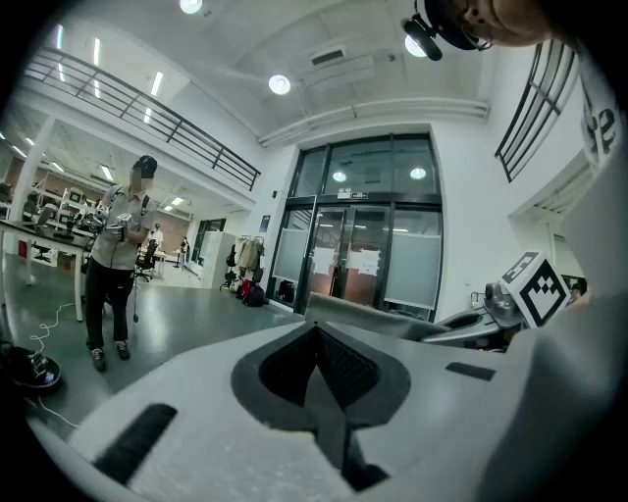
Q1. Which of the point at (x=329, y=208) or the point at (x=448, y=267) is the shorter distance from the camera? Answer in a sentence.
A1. I'd say the point at (x=448, y=267).

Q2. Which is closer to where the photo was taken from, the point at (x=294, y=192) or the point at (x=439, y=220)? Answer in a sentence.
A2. The point at (x=439, y=220) sits closer.

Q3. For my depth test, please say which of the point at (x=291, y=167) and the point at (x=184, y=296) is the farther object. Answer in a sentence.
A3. I think the point at (x=291, y=167).

